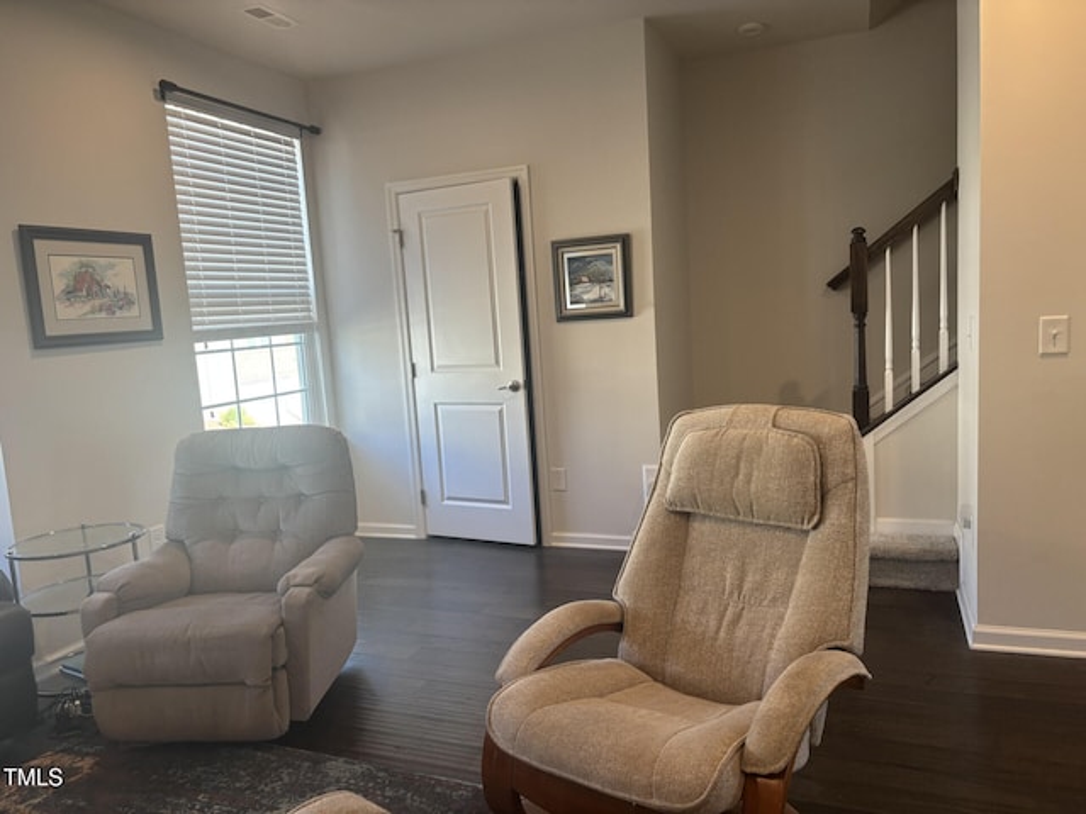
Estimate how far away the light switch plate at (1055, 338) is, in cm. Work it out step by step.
Endpoints: (1053, 315), (1053, 356)
Physical span ≈ 13.9 cm
Span in pixels = 356 - 315 = 41 px
Focal length ≈ 790 px
Distance = focal length × physical span / span in pixels = 790 × 13.9 / 41 = 267.8 cm
